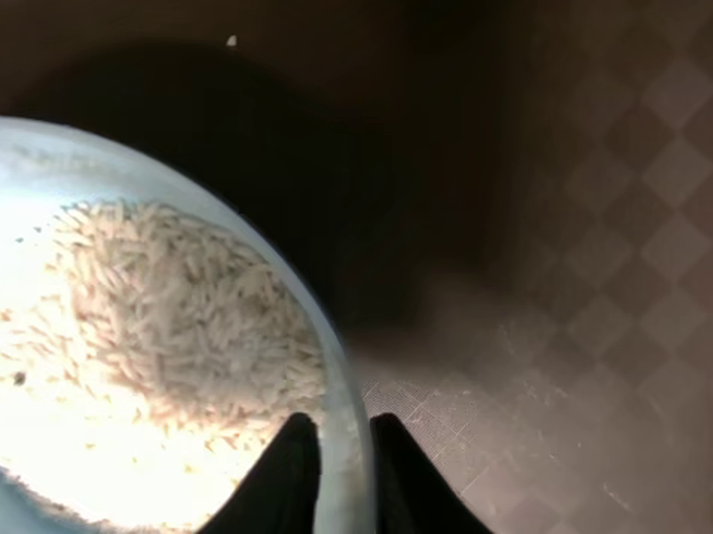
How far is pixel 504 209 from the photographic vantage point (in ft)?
0.38

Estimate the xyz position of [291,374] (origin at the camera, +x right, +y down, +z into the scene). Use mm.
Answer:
(-15, 26, 114)

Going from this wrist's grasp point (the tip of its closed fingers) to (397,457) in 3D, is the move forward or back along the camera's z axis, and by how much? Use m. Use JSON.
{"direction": "back", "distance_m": 0.020}

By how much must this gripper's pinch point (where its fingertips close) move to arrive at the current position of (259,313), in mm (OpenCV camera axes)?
(-18, -23, 17)

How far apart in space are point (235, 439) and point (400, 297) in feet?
0.17

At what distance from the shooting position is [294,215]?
0.12m

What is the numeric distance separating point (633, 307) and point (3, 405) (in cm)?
15.5

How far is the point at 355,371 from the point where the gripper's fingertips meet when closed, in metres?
0.03

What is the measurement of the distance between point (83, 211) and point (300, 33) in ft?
0.21

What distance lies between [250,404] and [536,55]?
0.10 m

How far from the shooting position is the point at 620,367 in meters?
0.12

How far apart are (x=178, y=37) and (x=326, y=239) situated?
2.27 inches

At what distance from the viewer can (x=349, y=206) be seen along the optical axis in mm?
115

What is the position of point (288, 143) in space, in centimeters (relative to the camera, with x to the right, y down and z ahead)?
(-1.6, -2.9, 11.3)

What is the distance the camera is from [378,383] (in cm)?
12.3

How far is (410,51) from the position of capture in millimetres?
109

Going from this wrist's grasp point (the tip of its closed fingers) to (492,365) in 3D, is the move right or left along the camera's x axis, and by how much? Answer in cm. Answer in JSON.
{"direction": "right", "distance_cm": 3.8}

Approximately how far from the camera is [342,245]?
117mm

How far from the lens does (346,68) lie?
0.11 metres

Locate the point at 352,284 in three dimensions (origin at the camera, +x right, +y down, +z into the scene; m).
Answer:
(-0.001, 0.004, 0.118)

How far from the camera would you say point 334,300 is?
0.12 meters
